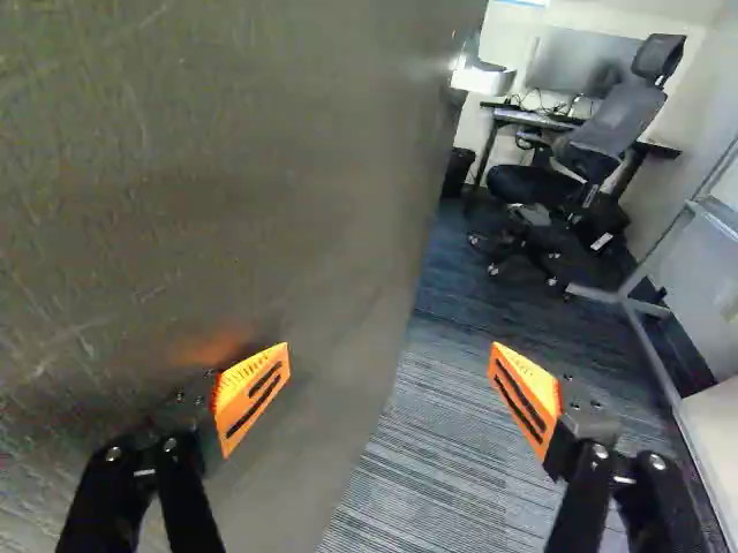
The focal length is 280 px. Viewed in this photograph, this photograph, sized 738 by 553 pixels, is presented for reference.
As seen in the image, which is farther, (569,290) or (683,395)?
(569,290)

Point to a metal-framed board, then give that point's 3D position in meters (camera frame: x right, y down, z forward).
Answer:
(653, 258), at (1.379, -0.143, 1.355)

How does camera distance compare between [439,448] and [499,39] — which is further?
[499,39]

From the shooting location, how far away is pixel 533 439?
132 mm

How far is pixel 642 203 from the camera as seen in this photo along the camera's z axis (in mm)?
2000

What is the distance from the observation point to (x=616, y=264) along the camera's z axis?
202.0 centimetres

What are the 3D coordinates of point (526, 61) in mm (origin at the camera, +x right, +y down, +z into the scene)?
(1143, -1754, 2098)

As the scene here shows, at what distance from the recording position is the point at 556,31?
1.855 metres

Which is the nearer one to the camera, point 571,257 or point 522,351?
point 522,351

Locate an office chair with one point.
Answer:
(578, 156)

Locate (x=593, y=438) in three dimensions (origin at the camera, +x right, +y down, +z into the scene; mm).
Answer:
(87, 61, 109)

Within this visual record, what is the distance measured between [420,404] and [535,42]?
2687 mm

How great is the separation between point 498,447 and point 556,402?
1.042 meters

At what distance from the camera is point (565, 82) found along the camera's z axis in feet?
6.572

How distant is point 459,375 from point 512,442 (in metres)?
0.300

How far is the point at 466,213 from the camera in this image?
2431 mm

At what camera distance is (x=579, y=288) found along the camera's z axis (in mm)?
1627

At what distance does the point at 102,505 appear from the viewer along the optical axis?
0.271ft

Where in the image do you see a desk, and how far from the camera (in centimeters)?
(535, 118), 198.8 centimeters

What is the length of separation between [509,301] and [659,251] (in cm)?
73.0
